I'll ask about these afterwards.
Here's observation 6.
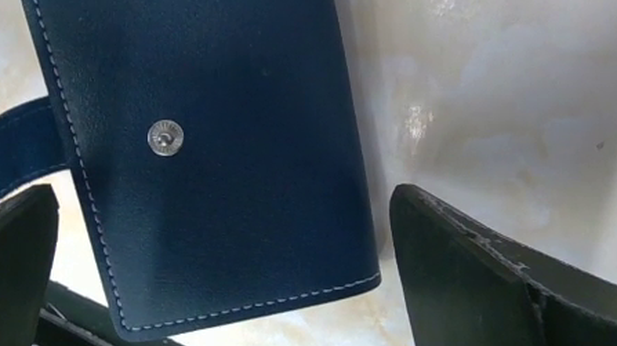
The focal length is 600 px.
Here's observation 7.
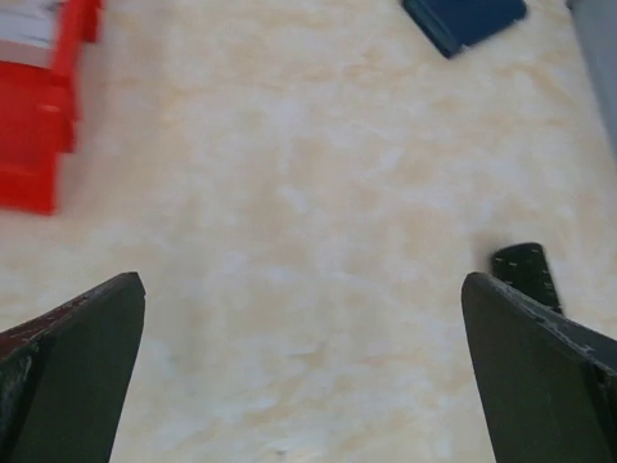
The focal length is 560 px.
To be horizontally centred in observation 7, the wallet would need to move left.
